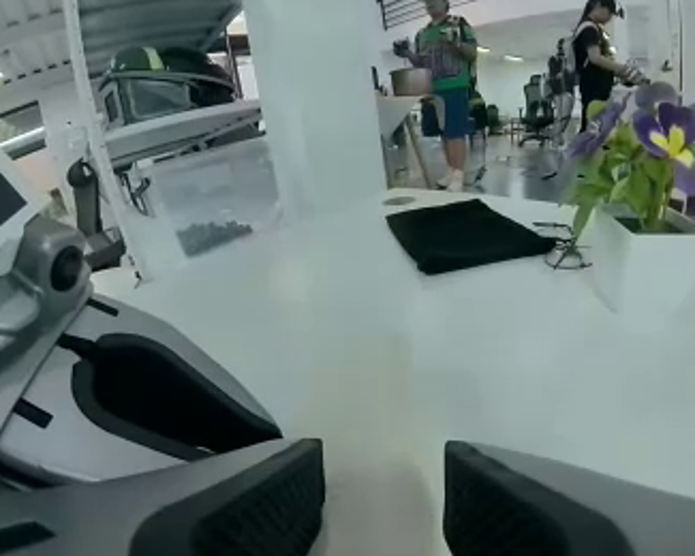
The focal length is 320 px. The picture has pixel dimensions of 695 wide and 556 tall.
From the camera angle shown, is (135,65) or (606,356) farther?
(135,65)

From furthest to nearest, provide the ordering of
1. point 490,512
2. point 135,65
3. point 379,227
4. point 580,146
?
point 135,65
point 379,227
point 580,146
point 490,512

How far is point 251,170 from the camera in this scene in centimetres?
109.1

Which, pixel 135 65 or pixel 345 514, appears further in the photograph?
pixel 135 65

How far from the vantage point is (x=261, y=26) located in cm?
72.9

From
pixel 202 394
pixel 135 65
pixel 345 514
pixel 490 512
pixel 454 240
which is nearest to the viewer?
pixel 490 512

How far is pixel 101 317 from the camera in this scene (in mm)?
132

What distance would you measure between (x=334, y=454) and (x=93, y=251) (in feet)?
7.230

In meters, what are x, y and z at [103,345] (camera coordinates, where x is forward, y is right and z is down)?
(0.119, -0.102, 0.027)

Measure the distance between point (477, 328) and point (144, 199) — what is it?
3.595 ft

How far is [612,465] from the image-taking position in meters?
0.104

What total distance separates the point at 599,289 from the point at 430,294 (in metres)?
0.142

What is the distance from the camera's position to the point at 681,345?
5.79 inches

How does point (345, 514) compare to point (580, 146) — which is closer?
point (345, 514)

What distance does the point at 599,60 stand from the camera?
5.948 ft

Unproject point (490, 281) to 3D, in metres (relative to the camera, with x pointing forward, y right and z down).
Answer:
(0.269, 0.127, 0.002)

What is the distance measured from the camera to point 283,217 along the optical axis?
1056mm

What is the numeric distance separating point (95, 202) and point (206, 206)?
4.966 ft

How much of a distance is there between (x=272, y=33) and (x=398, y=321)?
0.826 m

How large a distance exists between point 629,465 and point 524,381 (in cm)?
7.1

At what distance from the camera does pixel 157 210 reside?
0.993m

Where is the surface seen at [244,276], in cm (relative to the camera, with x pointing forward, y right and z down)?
(38.9, -12.5, -0.2)

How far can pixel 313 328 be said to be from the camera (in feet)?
0.850
